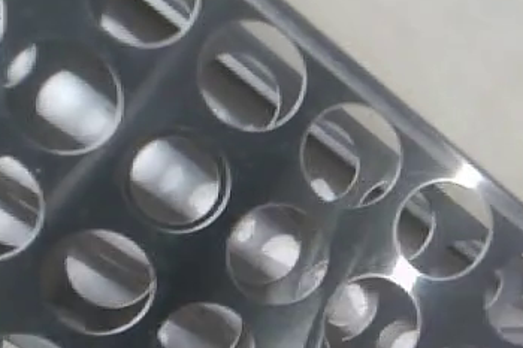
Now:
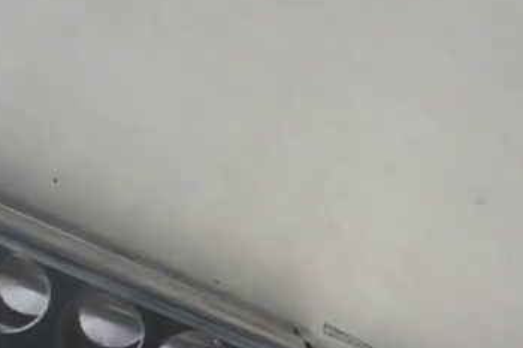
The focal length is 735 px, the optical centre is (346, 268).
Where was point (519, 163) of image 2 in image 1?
out of view
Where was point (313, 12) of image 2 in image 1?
out of view
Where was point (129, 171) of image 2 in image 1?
[383, 61]
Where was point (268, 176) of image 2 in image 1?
out of view
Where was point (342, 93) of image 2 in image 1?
out of view
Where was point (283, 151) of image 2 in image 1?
out of view
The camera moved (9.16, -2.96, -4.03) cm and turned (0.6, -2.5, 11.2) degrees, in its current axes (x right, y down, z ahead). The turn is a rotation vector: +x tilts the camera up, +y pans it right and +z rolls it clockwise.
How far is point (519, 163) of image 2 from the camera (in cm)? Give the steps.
Same point in image 1: out of view, so can't triangulate
Depth ≈ 30.8 cm
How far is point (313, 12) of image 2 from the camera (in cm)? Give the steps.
Same point in image 1: out of view, so can't triangulate
Depth ≈ 28.9 cm
